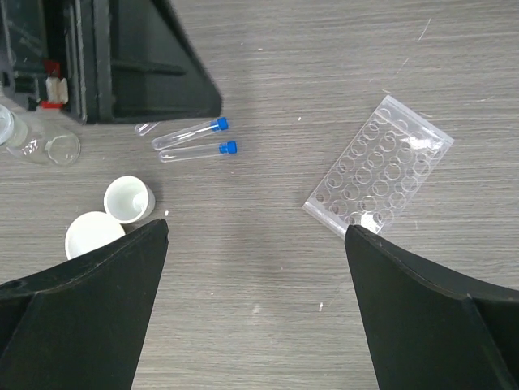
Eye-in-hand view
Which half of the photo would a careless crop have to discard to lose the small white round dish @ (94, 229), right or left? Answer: left
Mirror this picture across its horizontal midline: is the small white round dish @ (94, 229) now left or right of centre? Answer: left
